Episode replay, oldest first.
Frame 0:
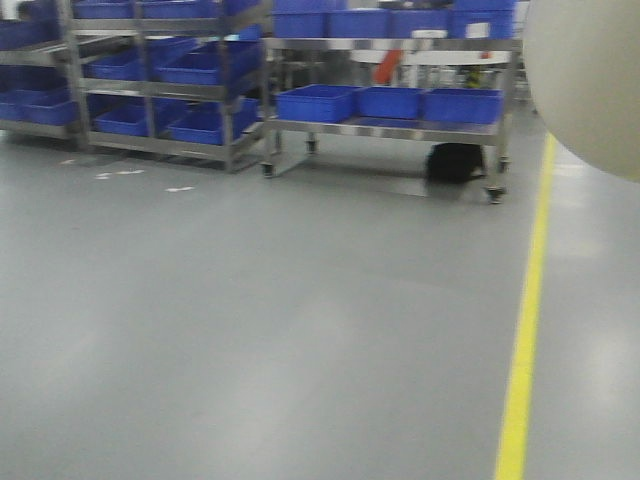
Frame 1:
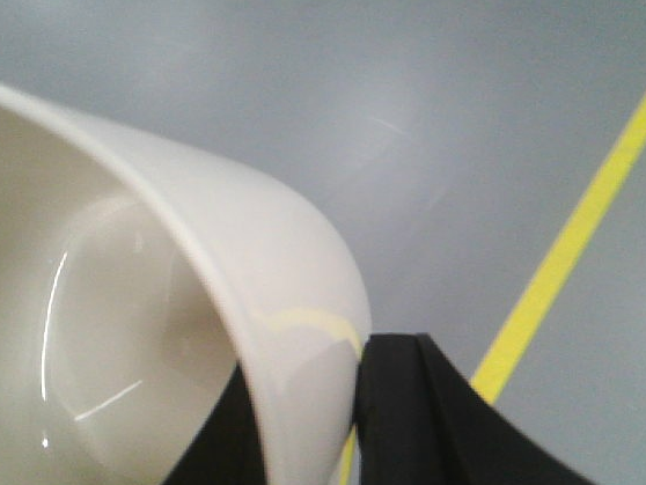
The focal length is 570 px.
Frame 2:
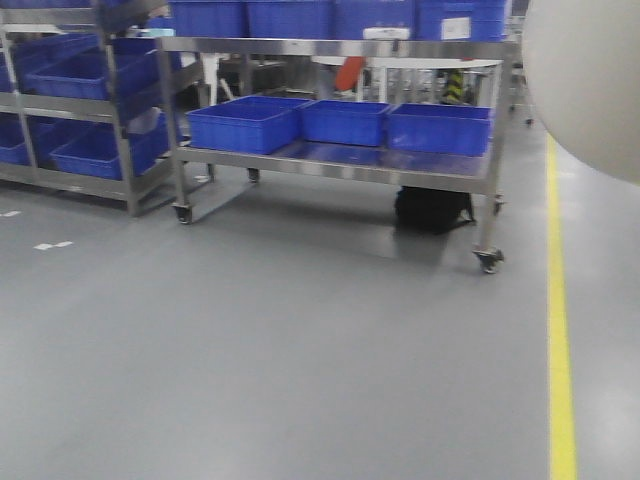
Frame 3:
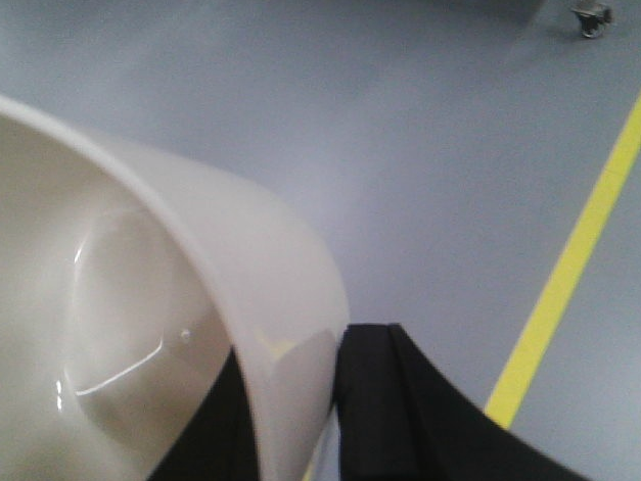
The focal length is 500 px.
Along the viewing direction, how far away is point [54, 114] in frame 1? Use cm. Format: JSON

{"estimate_cm": 9.4}

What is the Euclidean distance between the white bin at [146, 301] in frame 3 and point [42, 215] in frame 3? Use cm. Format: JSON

{"estimate_cm": 4.4}

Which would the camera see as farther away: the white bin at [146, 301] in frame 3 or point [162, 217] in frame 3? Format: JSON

{"estimate": "white bin at [146, 301] in frame 3"}

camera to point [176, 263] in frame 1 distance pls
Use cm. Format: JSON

{"estimate_cm": 17.4}

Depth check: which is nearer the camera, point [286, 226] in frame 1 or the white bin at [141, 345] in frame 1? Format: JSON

{"estimate": "point [286, 226] in frame 1"}

